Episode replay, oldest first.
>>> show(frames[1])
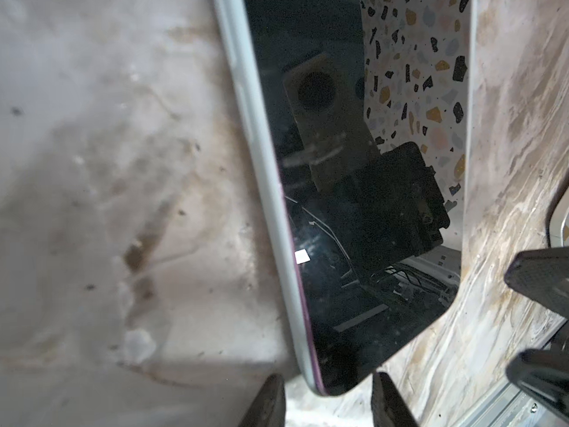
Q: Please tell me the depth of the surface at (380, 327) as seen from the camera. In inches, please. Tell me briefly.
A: 3.8 inches or so.
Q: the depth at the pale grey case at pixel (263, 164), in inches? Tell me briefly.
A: Close to 2.8 inches.
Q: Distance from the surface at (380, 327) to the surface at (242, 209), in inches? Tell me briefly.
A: Around 2.3 inches, point to point.
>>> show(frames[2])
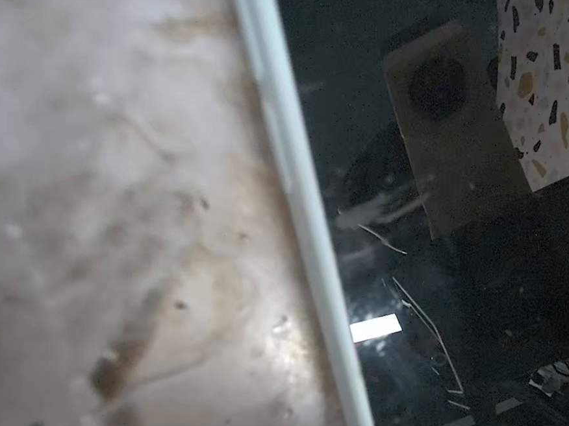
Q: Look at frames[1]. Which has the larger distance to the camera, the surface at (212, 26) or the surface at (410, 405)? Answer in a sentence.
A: It's the surface at (410, 405).
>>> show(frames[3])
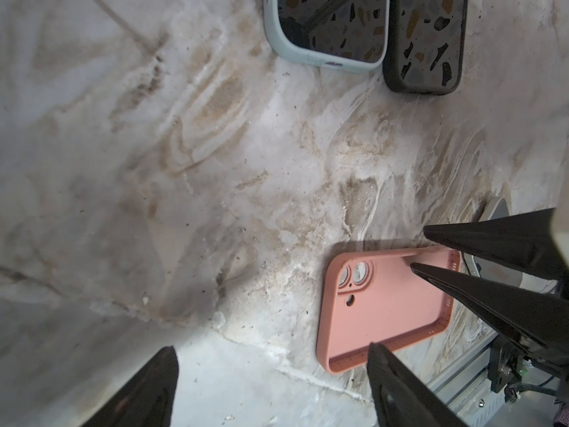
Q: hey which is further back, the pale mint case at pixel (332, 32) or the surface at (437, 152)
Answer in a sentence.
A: I think the surface at (437, 152).
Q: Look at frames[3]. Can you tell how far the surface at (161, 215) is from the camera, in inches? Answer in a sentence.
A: I'd estimate 3.9 inches.
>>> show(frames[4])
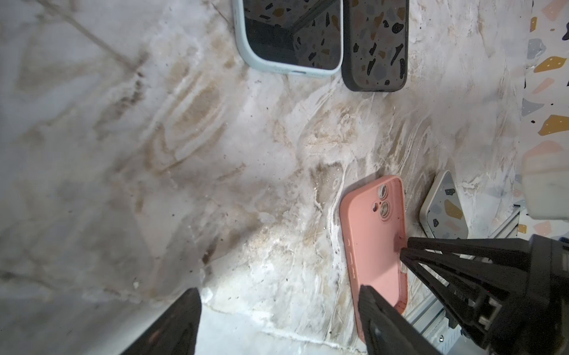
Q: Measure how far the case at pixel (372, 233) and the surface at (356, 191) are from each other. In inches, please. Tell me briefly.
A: About 1.9 inches.
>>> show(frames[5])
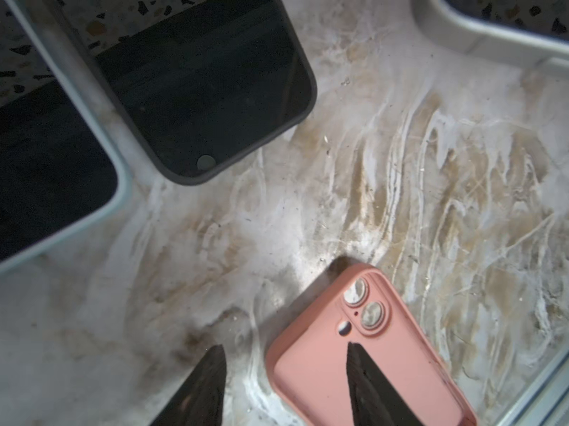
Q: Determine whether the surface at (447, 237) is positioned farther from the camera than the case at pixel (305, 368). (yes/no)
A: yes
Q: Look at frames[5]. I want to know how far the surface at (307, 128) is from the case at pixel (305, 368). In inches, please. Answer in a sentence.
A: It comes to 4.4 inches.
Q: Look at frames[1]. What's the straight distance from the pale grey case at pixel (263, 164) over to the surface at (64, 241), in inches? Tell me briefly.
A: Around 1.6 inches.
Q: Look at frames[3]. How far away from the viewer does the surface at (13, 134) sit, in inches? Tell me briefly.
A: 3.0 inches.
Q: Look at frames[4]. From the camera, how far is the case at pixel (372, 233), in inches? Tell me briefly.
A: About 7.4 inches.
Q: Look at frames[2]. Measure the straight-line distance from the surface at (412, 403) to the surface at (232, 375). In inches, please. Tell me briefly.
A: ~1.3 inches
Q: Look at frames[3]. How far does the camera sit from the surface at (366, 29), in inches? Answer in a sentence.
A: The surface at (366, 29) sits about 5.3 inches away.
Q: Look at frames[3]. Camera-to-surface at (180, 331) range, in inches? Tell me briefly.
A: About 4.3 inches from the camera.
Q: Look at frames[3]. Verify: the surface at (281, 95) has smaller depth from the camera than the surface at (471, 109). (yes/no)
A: yes
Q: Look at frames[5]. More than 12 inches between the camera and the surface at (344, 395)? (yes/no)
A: no
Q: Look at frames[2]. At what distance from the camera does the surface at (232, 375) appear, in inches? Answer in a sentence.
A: The surface at (232, 375) sits about 2.8 inches away.
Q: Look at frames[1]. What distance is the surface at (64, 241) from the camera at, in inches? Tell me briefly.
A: Estimated at 2.5 inches.
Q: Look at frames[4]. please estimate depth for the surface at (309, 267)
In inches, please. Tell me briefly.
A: Approximately 6.1 inches.
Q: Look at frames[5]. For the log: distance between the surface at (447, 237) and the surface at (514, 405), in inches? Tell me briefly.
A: Best guess: 5.8 inches.
